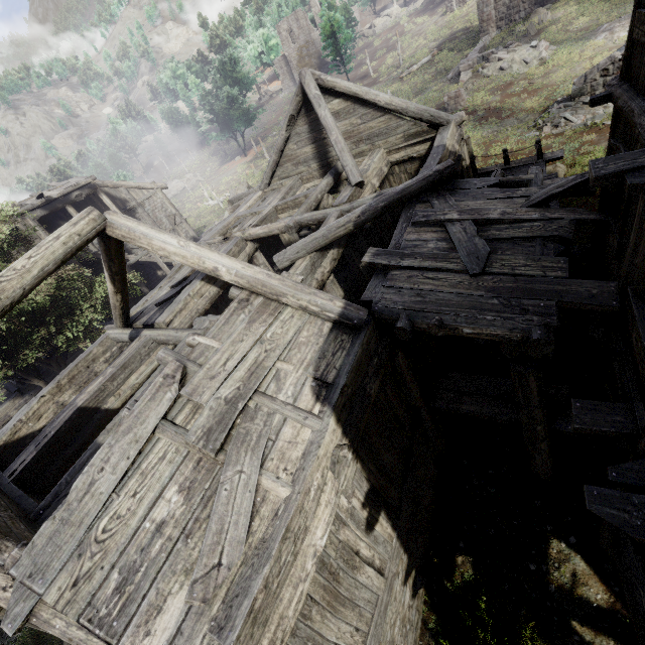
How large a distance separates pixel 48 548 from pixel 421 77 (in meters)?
43.9

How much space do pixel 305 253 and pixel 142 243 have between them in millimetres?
3665

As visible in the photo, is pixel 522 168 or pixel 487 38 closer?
pixel 522 168

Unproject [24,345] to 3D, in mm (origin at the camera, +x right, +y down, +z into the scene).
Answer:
(-12697, 967, 13750)

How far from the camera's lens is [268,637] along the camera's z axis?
3285 millimetres

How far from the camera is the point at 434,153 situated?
9.62 metres

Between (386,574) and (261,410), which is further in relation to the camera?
(386,574)

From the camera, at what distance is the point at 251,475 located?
12.6 feet

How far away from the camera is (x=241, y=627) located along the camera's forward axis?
121 inches

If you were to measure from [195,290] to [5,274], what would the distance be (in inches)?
201

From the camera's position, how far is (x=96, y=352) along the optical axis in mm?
9883

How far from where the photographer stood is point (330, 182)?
12039 mm

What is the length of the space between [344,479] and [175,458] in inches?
86.1

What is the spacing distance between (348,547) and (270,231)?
9.26m

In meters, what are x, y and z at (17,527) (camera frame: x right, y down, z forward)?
(-4.53, 3.05, 4.79)

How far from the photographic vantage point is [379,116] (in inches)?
448

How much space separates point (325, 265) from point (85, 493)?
21.5 feet

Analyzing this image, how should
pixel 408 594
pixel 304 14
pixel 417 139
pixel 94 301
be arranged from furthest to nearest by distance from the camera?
pixel 304 14
pixel 94 301
pixel 417 139
pixel 408 594

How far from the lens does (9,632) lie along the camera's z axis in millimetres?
3033

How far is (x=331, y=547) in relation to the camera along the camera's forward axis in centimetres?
426

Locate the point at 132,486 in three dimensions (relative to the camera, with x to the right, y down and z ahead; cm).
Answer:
(-224, 193, 379)

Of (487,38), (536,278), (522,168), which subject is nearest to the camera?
(536,278)

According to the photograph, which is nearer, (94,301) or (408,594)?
(408,594)
